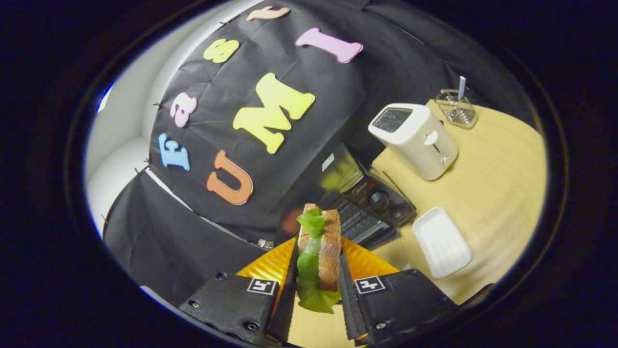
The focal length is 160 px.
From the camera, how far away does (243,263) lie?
0.68 metres

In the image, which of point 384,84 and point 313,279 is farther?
point 384,84

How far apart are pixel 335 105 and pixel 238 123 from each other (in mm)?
468

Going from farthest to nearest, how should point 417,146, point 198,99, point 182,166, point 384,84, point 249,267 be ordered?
point 182,166 > point 198,99 > point 384,84 > point 417,146 > point 249,267

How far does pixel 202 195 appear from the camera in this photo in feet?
2.85

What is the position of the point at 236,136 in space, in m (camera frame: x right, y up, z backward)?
(-0.375, 0.235, -0.690)

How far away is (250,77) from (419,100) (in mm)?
799

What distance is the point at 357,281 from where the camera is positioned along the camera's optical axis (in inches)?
2.57

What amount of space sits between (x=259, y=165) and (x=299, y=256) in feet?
2.28

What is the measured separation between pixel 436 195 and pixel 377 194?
7.59 inches

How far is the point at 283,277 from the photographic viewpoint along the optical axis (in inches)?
3.02

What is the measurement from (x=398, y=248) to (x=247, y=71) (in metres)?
0.95

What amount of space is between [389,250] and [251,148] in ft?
2.40

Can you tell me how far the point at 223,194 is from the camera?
0.85 meters

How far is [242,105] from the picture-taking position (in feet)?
2.01

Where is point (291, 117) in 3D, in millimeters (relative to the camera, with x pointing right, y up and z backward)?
(-82, 294, -621)

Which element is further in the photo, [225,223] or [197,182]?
[225,223]

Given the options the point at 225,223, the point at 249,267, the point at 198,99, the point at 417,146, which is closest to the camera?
the point at 249,267

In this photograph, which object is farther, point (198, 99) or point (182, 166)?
point (182, 166)

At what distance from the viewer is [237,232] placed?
3.316 ft

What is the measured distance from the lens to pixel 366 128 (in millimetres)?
593

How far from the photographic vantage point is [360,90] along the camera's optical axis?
51.5cm

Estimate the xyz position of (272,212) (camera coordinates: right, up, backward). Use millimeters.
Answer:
(-223, -231, -865)
